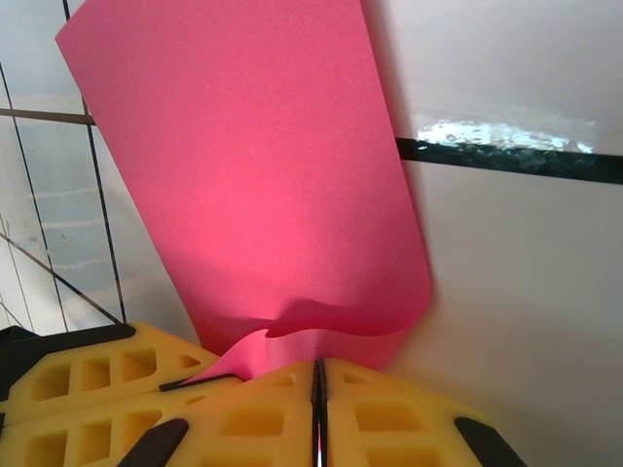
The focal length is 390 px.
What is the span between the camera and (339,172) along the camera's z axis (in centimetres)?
8.2

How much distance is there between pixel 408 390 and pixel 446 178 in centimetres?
4.0

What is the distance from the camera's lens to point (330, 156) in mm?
82

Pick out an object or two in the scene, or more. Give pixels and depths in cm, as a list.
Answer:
- paper [254, 165]: 9.6 cm

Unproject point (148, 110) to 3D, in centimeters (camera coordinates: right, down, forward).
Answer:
(-4.7, -3.7, 11.1)

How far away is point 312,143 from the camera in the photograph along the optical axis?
0.08m

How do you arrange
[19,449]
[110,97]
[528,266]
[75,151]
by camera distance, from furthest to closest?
[75,151] → [110,97] → [19,449] → [528,266]

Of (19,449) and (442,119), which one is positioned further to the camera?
(19,449)

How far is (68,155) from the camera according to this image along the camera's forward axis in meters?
0.18

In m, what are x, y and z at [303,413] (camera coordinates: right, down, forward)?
(-0.001, 0.030, 0.065)

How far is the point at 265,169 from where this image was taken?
0.10 m

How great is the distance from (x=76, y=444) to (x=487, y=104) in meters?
0.12

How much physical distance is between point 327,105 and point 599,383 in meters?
0.07

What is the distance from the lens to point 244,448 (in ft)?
0.19

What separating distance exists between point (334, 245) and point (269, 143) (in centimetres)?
2.9

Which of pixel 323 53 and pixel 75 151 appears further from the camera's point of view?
pixel 75 151

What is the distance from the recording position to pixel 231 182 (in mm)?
103

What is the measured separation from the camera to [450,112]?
6.5 centimetres
